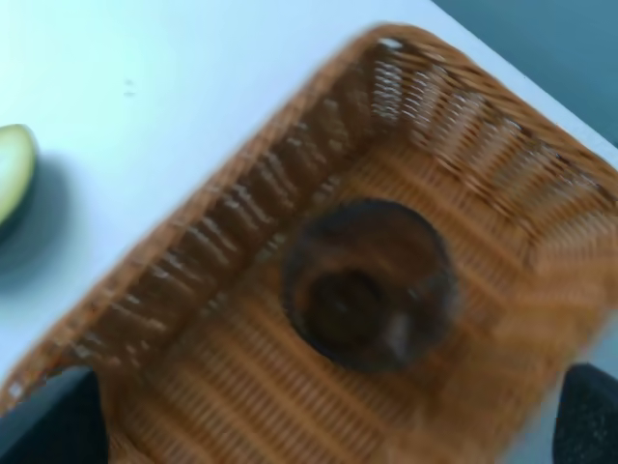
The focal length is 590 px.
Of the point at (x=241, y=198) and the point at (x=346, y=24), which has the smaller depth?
The point at (x=241, y=198).

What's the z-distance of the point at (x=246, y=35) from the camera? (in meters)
0.380 m.

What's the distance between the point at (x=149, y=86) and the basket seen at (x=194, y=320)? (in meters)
0.150 m.

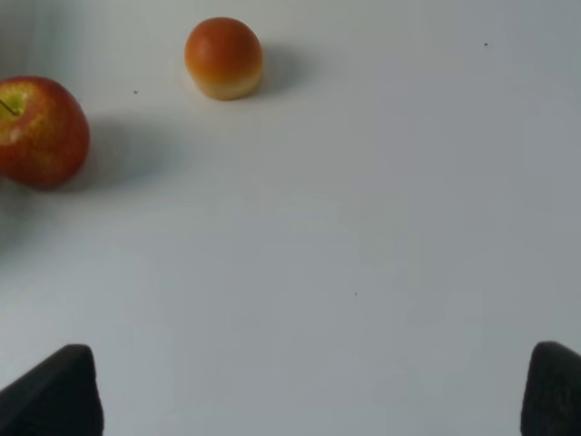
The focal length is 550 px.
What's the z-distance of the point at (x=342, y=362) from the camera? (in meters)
0.375 m.

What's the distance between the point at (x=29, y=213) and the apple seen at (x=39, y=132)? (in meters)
0.070 m.

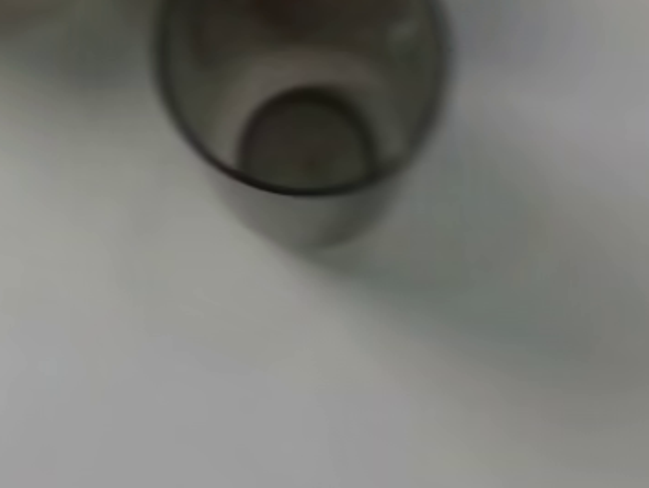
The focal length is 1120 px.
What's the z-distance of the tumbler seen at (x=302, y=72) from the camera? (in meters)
0.352 m.

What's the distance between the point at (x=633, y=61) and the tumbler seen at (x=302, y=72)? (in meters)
0.112 m.

